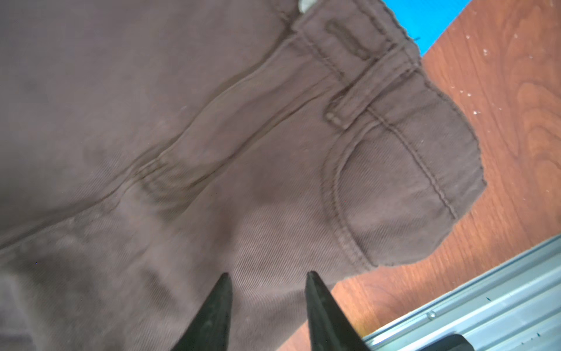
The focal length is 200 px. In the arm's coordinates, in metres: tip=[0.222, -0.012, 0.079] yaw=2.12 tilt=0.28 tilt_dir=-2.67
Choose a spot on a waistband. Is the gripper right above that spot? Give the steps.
Waistband: pixel (379, 69)
Where the gripper would land: (266, 220)
Error right in the picture: about 0.061 m
Error up in the picture: about 0.098 m
Picture right, in the arm's axes = (cos(yaw), sin(yaw)) = (cos(2.12), sin(2.12)) = (-0.522, 0.853)
Picture up, in the arm's axes = (-sin(yaw), cos(yaw)) = (-0.853, -0.522)
Move = error right * picture right + error up * picture up = 0.061 * (-0.522, 0.853) + 0.098 * (-0.853, -0.522) = (-0.115, 0.001) m
New position = tip + move = (0.222, -0.012) + (-0.115, 0.001) = (0.107, -0.011) m
Distance to move = sqrt((-0.115)^2 + 0.001^2) = 0.115 m
Lined up (within 0.02 m)? 0.115 >= 0.02, so no
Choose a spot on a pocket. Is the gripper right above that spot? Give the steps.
Pocket: pixel (394, 197)
Where the gripper would land: (266, 220)
Error right in the picture: about 0.070 m
Error up in the picture: about 0.034 m
Picture right, in the arm's axes = (cos(yaw), sin(yaw)) = (cos(2.12), sin(2.12)) = (-0.522, 0.853)
Picture up, in the arm's axes = (-sin(yaw), cos(yaw)) = (-0.853, -0.522)
Move = error right * picture right + error up * picture up = 0.070 * (-0.522, 0.853) + 0.034 * (-0.853, -0.522) = (-0.066, 0.042) m
New position = tip + move = (0.222, -0.012) + (-0.066, 0.042) = (0.156, 0.030) m
Distance to move = sqrt((-0.066)^2 + 0.042^2) = 0.078 m
Lined up (within 0.02 m)? 0.078 >= 0.02, so no
